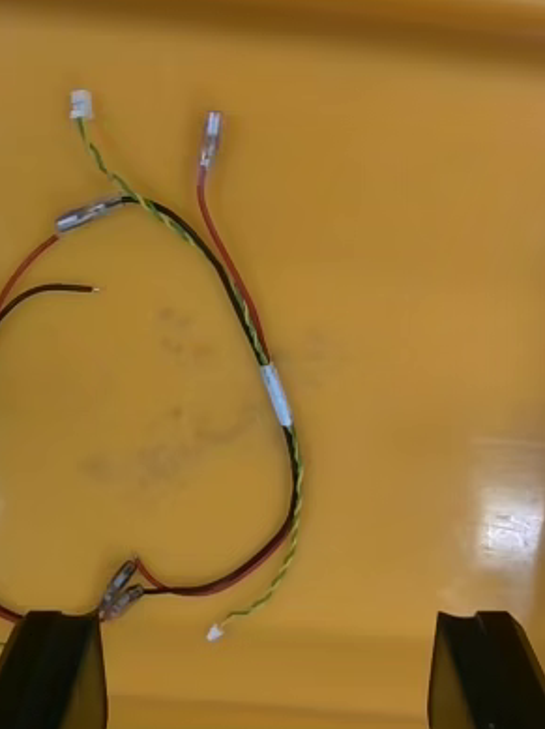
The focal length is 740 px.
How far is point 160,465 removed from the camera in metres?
0.266

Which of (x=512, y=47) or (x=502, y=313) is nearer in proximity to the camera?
(x=512, y=47)

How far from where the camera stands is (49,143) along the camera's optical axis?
0.215 m

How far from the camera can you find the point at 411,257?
0.770 ft

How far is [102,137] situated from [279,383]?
0.324 feet

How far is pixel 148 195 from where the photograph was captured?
0.732ft

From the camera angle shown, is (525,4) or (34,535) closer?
(525,4)

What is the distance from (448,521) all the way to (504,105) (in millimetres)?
150

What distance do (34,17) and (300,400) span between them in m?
0.146

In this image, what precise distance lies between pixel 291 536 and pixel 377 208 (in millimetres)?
126

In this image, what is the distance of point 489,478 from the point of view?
27.3cm

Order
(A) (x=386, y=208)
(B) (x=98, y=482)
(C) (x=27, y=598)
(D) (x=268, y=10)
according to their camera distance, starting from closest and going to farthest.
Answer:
(D) (x=268, y=10), (A) (x=386, y=208), (B) (x=98, y=482), (C) (x=27, y=598)

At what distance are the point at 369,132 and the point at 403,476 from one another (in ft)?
0.405

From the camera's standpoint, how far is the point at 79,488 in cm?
26.9

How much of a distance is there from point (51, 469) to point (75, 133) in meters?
0.118

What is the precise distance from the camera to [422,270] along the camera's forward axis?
237 mm

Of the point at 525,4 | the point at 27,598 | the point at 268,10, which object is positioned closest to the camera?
the point at 525,4

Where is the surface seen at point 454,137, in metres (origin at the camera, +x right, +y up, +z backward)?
(0.055, 0.069, -0.218)

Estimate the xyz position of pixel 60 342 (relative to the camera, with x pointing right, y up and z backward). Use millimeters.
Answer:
(-70, 8, -244)

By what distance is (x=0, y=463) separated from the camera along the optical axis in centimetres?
26.4

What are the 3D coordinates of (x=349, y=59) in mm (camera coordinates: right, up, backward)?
(22, 89, -207)

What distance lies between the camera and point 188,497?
272 mm
